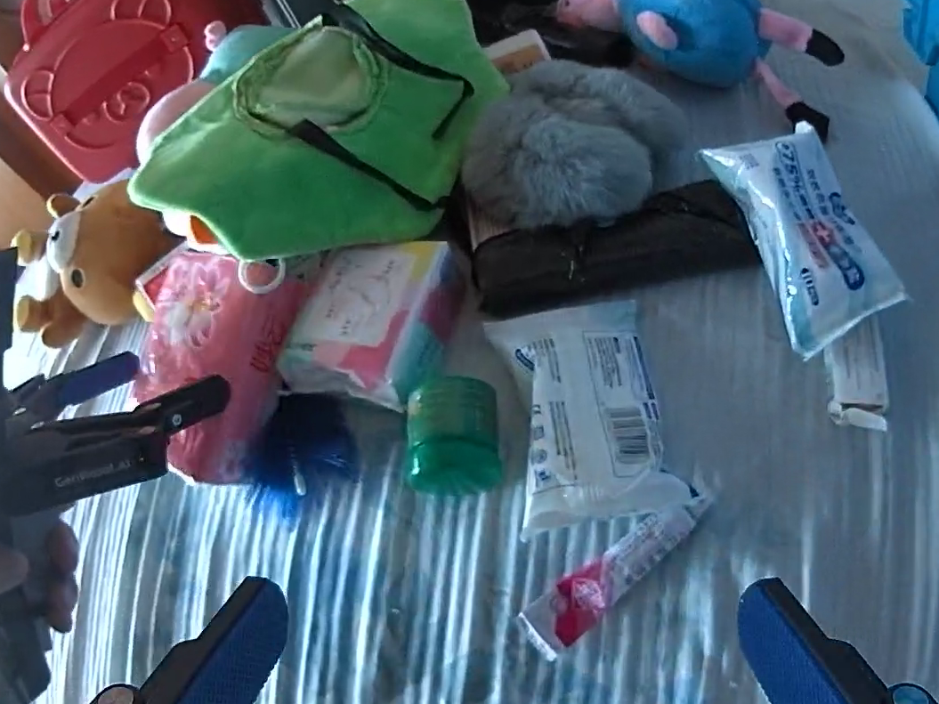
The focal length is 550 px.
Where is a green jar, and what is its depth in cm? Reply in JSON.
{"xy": [452, 438], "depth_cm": 19.2}
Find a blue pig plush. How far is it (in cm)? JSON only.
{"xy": [684, 19], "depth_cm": 22.9}
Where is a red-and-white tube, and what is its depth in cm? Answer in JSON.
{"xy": [612, 562], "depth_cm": 18.5}
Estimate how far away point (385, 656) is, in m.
0.19
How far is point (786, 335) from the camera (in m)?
0.22
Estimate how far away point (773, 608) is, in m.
0.09
